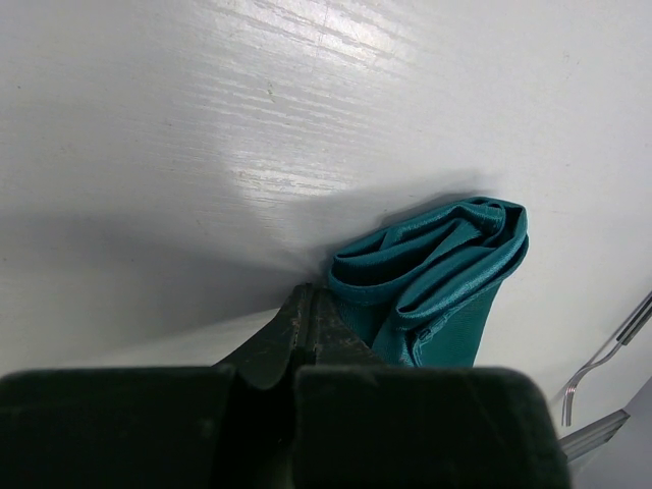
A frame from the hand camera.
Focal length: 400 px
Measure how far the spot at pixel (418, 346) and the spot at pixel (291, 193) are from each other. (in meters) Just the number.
0.072
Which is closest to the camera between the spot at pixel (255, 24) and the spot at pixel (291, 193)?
spot at pixel (255, 24)
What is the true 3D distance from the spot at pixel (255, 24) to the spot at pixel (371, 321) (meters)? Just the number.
0.103
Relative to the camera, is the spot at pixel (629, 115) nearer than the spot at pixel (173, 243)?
no
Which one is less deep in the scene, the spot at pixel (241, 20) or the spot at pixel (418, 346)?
spot at pixel (241, 20)
